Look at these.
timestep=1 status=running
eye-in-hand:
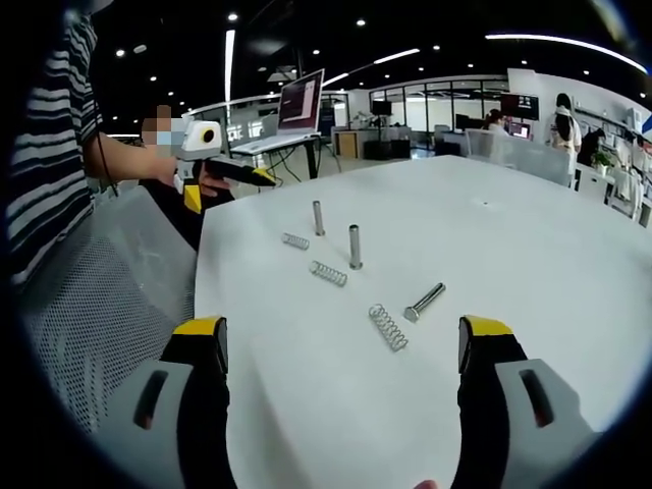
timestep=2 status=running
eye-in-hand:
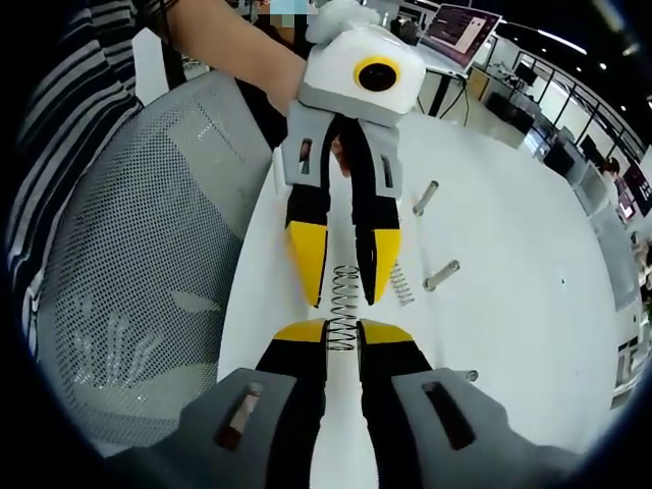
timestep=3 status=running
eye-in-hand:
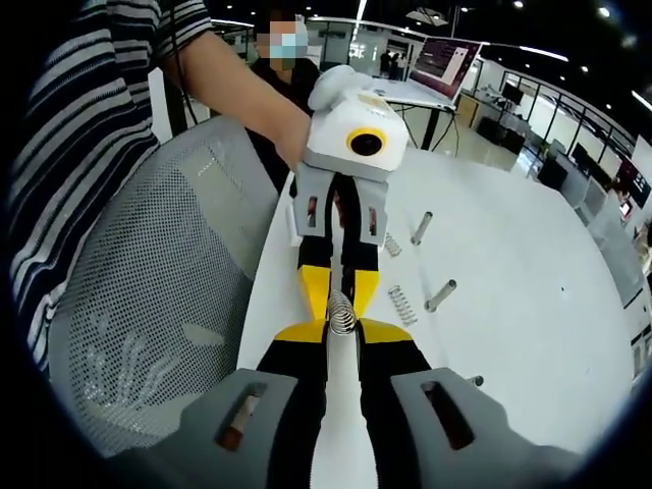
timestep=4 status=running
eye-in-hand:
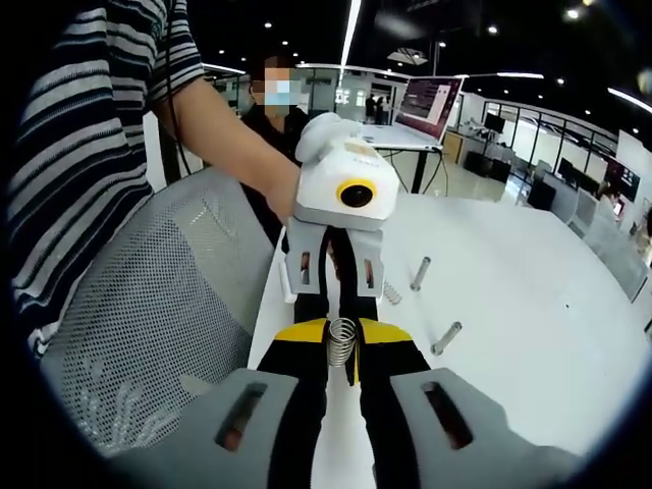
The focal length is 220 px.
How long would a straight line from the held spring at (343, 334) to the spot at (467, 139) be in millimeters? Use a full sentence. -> The distance separating the held spring at (343, 334) and the spot at (467, 139) is roughly 5219 mm.
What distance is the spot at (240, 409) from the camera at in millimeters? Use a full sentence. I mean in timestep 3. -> The spot at (240, 409) has a depth from the camera of 43 mm.
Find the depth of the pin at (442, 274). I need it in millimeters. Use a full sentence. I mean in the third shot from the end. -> Along the camera's viewing axis, the pin at (442, 274) is 197 mm out.
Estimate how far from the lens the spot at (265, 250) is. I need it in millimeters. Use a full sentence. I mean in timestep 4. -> Looking through the camera, the spot at (265, 250) is about 358 mm away.
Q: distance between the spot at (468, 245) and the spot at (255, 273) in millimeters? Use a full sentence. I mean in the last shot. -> distance from the spot at (468, 245) to the spot at (255, 273) is roughly 461 mm
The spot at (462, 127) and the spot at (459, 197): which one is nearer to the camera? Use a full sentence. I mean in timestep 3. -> Out of the spot at (462, 127) and the spot at (459, 197), closest to the camera is the spot at (459, 197).
